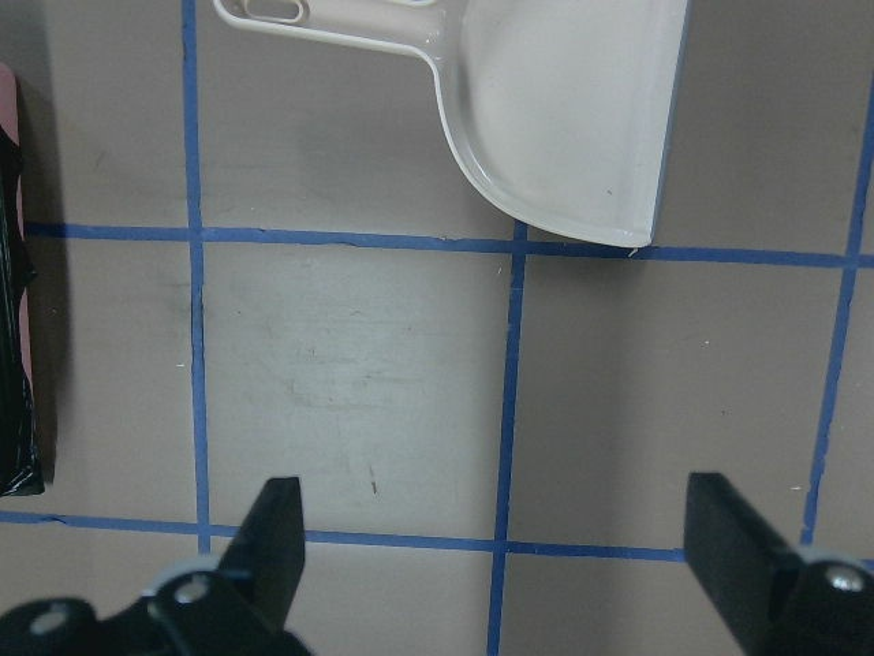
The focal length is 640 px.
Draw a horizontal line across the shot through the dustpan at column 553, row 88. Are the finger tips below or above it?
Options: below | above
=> below
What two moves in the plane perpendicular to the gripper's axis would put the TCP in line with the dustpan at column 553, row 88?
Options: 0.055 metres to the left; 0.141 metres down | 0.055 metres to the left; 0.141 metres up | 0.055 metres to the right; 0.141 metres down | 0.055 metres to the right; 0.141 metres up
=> 0.055 metres to the right; 0.141 metres up
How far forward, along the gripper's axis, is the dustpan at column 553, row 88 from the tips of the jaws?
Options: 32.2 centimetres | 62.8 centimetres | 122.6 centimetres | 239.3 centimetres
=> 32.2 centimetres
